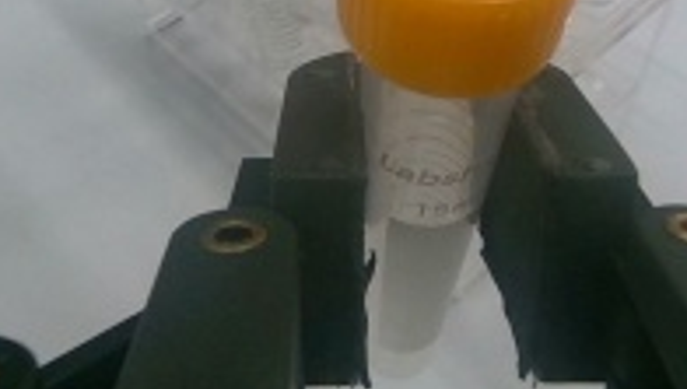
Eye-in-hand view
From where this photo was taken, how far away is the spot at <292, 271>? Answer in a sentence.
I'd estimate 7 cm.
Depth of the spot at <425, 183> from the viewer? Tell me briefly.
8 cm, roughly.
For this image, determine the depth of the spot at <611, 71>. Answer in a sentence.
It's 26 cm away.
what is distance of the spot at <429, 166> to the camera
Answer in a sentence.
It's about 8 cm away.
